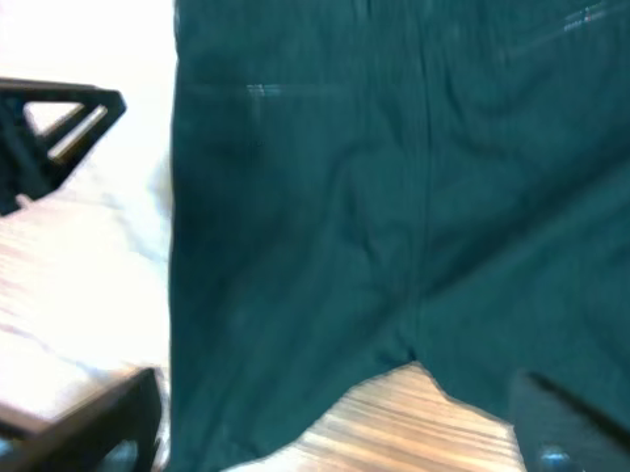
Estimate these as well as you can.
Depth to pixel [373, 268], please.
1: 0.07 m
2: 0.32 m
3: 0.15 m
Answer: 2: 0.32 m
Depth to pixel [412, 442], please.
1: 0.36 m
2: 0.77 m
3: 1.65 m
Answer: 1: 0.36 m
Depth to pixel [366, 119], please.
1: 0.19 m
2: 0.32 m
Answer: 2: 0.32 m
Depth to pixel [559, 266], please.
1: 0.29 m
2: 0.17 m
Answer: 1: 0.29 m
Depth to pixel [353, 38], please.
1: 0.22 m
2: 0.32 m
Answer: 2: 0.32 m
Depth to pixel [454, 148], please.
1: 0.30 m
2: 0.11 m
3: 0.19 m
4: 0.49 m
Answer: 1: 0.30 m
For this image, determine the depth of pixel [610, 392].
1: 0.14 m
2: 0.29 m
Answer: 2: 0.29 m
